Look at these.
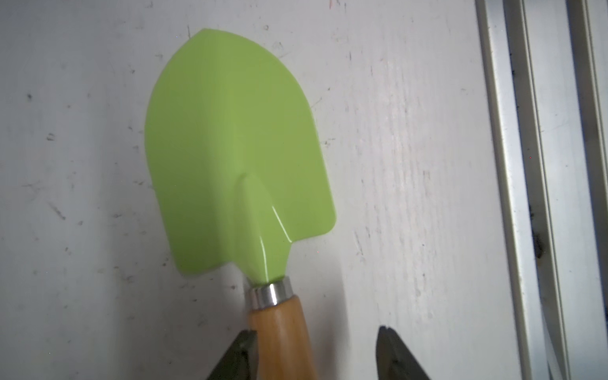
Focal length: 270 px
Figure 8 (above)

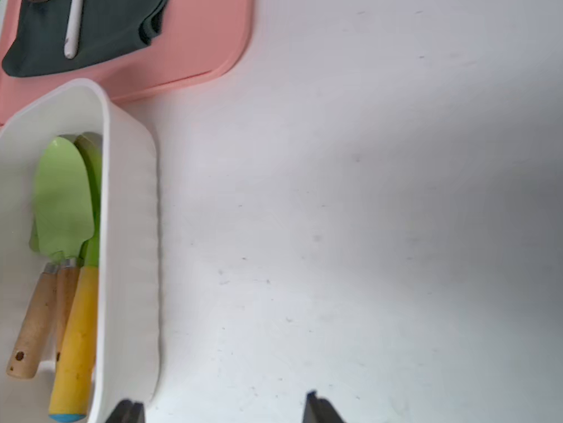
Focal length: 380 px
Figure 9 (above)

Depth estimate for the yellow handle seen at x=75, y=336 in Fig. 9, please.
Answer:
25.2 centimetres
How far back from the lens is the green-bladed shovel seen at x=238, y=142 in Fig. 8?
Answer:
12.0 centimetres
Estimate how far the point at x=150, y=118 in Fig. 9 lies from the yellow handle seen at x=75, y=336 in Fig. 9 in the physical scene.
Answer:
17.3 centimetres
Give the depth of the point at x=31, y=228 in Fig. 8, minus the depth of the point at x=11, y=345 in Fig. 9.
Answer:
-15.2 centimetres
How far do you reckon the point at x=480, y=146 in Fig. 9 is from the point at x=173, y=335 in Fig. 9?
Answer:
21.6 centimetres
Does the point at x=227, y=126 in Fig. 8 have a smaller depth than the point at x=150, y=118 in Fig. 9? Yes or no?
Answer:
yes
